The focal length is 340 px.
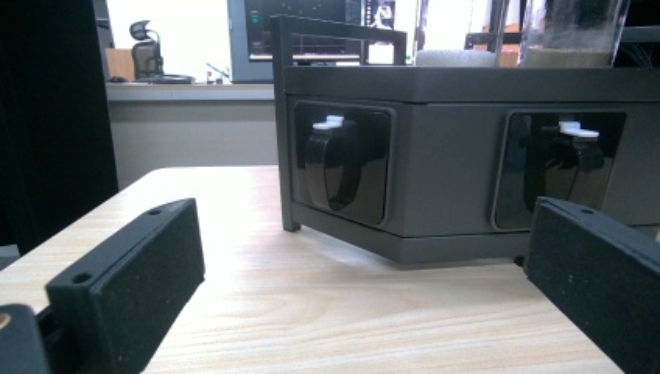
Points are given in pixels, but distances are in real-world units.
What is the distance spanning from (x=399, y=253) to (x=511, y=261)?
7.8cm

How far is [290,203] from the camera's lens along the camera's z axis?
23.4 centimetres

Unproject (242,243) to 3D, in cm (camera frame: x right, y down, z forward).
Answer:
(-5.8, 3.7, 22.4)

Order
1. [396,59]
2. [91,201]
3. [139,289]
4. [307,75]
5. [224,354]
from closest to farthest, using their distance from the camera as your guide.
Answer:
[139,289], [224,354], [307,75], [396,59], [91,201]

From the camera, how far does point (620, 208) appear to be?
0.193m

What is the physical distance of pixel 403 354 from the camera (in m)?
0.133

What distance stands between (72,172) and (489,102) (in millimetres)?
1407

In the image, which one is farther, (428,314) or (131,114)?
(131,114)

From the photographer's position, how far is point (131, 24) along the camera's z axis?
269.8cm

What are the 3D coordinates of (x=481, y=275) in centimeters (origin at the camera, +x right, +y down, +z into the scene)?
(8.6, 4.9, 19.0)

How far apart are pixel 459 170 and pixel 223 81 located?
169.3 centimetres

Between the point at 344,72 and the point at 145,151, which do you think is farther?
the point at 145,151

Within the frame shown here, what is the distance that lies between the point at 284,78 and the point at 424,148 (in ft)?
0.314

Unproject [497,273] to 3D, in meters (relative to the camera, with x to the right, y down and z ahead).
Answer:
(0.095, 0.049, 0.192)

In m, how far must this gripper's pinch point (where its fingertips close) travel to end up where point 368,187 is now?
0.070

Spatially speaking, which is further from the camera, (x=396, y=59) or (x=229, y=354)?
(x=396, y=59)

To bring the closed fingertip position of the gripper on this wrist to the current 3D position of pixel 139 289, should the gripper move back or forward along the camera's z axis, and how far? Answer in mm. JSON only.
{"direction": "back", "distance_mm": 49}

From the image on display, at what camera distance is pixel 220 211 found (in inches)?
11.13

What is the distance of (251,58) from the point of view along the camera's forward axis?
6.064ft

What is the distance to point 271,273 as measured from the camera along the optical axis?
189 mm

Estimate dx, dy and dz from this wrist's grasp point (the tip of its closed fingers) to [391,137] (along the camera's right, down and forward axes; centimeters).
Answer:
(2.1, -3.2, 5.3)

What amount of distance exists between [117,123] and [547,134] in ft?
5.670

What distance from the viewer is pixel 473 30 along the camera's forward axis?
0.793 ft

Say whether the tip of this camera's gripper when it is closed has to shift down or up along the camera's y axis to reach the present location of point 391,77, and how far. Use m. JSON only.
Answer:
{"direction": "up", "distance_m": 0.060}

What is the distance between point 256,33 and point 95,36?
842 millimetres

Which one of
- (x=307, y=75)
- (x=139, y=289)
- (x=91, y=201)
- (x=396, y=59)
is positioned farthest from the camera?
(x=91, y=201)

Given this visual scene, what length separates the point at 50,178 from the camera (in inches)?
45.44
